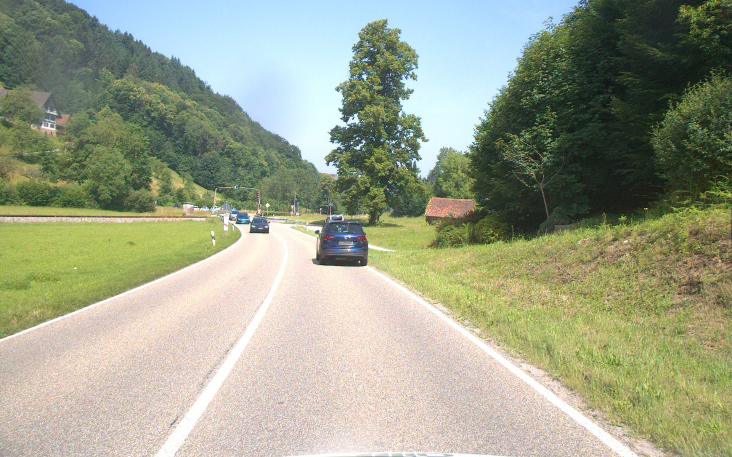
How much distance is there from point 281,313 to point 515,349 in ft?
13.9

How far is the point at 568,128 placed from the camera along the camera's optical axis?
2698cm

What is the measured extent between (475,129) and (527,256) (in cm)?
1685

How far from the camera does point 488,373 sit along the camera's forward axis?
6408 millimetres

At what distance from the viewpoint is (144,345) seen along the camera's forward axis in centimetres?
769

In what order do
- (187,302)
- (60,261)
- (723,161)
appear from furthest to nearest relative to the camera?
(60,261), (723,161), (187,302)

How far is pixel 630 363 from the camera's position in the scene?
6.37 metres

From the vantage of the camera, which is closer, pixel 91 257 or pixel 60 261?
pixel 60 261

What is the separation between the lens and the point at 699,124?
51.9ft

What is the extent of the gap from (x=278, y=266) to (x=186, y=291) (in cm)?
822

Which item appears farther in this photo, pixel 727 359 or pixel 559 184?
pixel 559 184

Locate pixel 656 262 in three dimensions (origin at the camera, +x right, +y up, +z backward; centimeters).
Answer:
(479, -61, -1035)

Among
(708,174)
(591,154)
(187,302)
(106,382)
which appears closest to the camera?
(106,382)

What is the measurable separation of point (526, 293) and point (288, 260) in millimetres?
15019

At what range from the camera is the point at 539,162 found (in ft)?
86.9

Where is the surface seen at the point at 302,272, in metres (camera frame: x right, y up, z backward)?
(-2.20, -1.42, -19.39)

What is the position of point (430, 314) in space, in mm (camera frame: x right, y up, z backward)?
(1011, -1490, -10694)

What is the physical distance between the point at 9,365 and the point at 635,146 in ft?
72.8

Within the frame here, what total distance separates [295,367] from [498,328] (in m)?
3.80

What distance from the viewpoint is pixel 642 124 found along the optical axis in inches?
839

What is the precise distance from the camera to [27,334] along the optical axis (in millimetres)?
8351

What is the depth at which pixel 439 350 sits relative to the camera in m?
7.58

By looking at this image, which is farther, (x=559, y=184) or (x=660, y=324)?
(x=559, y=184)
